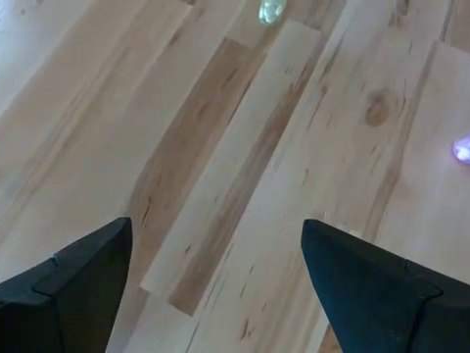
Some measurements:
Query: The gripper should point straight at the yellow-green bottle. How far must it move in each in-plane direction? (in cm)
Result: Right by 6.3 cm; up by 9.6 cm
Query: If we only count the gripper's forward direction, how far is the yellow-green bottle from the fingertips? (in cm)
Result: 23.6 cm
